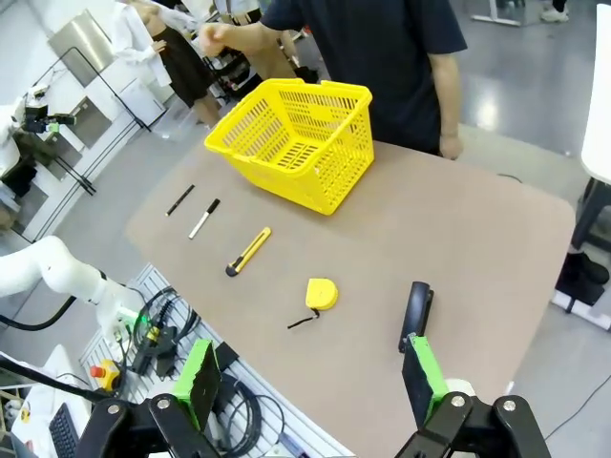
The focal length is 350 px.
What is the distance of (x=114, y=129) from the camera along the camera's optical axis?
12.265ft

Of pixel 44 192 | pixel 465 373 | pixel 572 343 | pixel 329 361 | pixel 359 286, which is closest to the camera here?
pixel 465 373

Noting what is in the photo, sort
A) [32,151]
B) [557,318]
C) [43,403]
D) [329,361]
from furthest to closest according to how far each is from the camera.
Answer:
[32,151], [557,318], [43,403], [329,361]

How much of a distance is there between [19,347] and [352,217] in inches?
154.39

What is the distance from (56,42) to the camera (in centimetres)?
268.9

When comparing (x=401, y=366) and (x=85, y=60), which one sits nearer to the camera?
(x=401, y=366)

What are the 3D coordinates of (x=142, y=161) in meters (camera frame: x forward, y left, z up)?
(3.400, 1.765, 0.824)

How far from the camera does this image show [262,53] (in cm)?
204.2

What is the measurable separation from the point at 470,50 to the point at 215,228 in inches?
105.22

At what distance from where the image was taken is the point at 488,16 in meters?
2.56

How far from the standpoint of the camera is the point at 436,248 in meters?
0.62

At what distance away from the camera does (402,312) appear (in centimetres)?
58.1

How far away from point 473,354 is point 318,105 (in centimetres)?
63.4

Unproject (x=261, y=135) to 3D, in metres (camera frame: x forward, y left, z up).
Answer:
(0.891, 0.119, 0.272)

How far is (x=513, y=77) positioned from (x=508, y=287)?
7.472 feet

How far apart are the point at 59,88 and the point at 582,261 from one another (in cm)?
480.6

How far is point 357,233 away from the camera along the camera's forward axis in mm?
711

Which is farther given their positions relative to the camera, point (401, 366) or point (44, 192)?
point (44, 192)

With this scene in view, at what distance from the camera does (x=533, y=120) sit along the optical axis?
69.66 inches

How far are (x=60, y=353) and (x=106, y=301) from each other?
39.9 cm

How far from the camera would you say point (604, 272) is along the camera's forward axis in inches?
43.76

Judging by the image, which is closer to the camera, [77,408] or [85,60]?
[77,408]

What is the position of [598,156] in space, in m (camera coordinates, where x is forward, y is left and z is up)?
(0.570, -0.668, 0.185)
